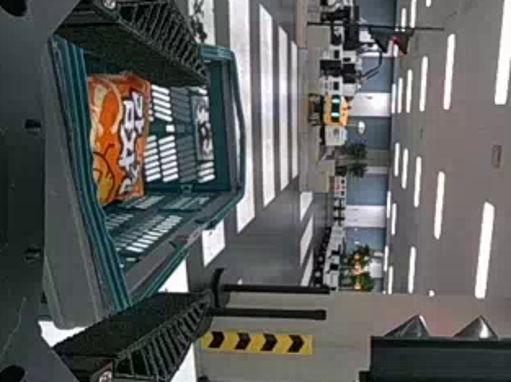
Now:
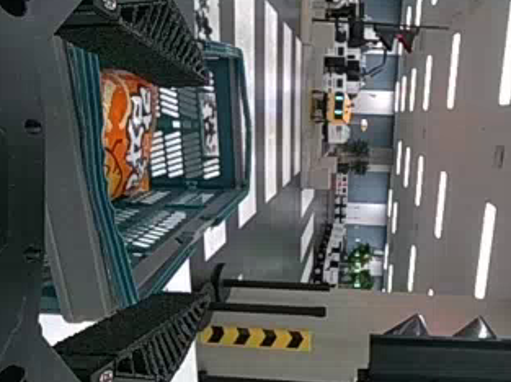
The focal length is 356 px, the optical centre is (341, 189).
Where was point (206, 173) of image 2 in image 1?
[201, 177]
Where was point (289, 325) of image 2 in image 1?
[289, 329]
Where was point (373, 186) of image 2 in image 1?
[371, 188]
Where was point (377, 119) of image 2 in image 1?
[374, 121]
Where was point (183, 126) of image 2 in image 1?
[177, 130]
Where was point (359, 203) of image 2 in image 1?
[358, 205]
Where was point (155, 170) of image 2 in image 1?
[149, 175]
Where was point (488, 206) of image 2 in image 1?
[487, 206]
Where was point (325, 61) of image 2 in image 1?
[321, 64]
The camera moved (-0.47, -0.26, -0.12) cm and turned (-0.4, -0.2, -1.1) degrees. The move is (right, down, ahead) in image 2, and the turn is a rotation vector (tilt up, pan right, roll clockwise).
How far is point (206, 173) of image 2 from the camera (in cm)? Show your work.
Match in image 1: (201, 177)
Lens distortion: small
Without the rotation = (201, 177) rotated by (0.4, 0.2, 1.1) degrees = (203, 172)
Parallax in x = 203 - 206 = -3 px, too small to triangulate
Depth by eye ≈ 51.0 cm
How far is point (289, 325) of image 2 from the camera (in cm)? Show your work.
Match in image 1: (289, 329)
Lens distortion: small
Without the rotation = (289, 329) rotated by (0.4, 0.2, 1.1) degrees = (288, 325)
Parallax in x = 288 - 289 = -1 px, too small to triangulate
Depth by eye ≈ 262.0 cm
